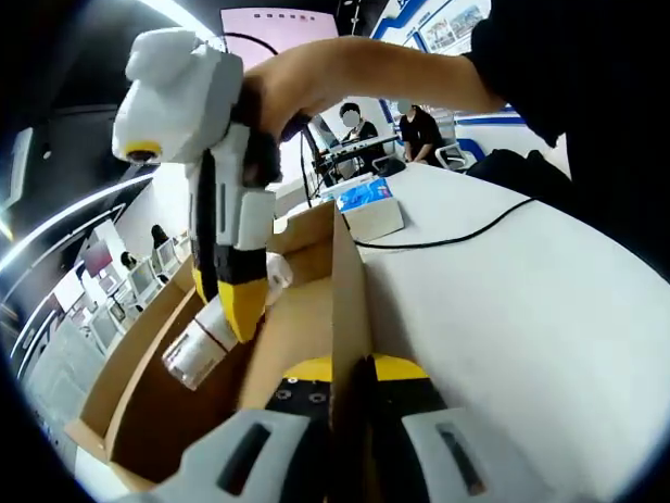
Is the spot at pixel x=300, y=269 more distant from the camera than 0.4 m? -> No
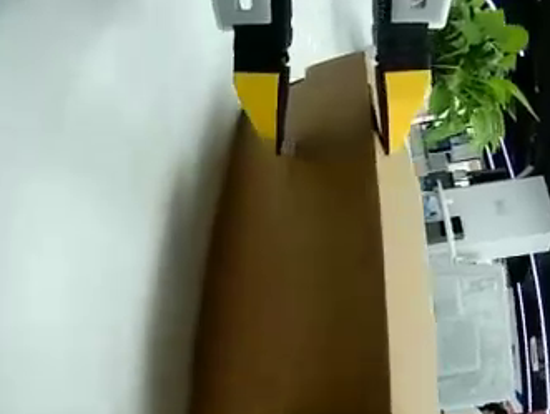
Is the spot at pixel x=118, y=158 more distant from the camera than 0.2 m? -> No
